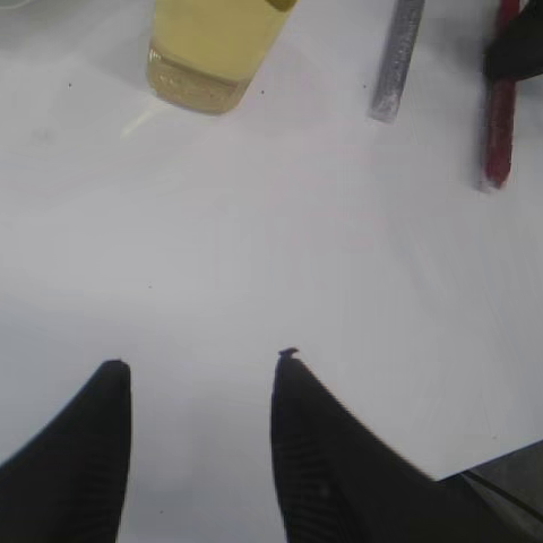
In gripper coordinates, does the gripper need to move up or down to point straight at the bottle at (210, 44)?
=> up
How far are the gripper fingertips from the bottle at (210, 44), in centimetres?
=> ~19.5 centimetres
